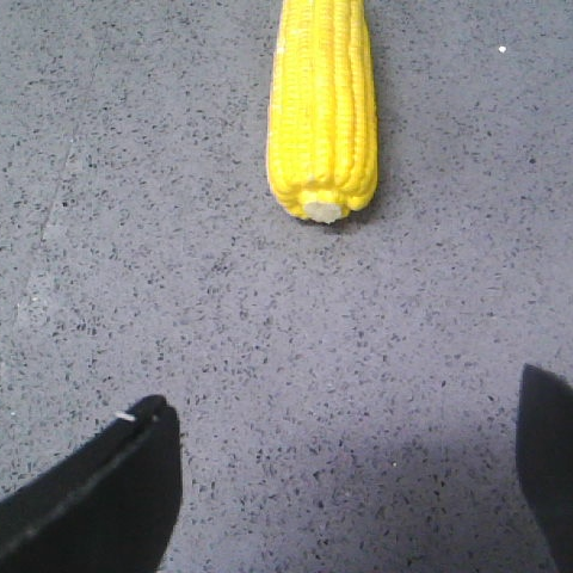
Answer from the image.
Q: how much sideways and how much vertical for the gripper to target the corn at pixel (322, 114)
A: You'd go 0.012 m to the left and 0.045 m up.
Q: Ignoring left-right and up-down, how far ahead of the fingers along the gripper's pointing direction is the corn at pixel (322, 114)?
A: I'd say 0.169 m.
